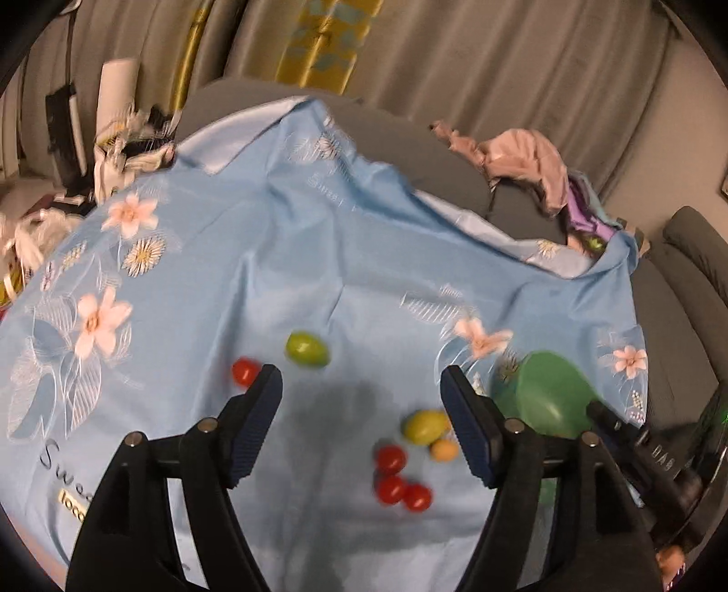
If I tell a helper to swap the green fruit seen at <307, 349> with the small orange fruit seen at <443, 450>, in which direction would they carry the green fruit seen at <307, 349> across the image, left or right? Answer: right
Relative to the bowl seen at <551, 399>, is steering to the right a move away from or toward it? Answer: toward
